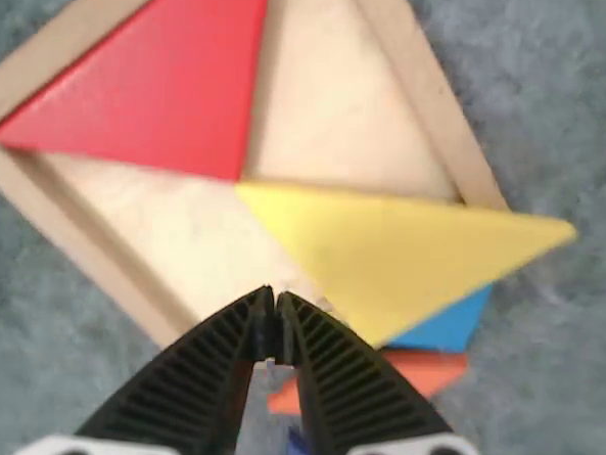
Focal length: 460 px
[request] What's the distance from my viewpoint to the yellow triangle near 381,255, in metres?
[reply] ~0.14 m.
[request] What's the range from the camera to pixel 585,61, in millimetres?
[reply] ~127 mm.
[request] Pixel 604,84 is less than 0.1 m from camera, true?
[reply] No.
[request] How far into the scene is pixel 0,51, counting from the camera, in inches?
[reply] ~5 in.
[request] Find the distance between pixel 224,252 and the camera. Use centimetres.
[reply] ~15 cm.
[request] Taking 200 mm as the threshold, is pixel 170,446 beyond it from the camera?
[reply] No.
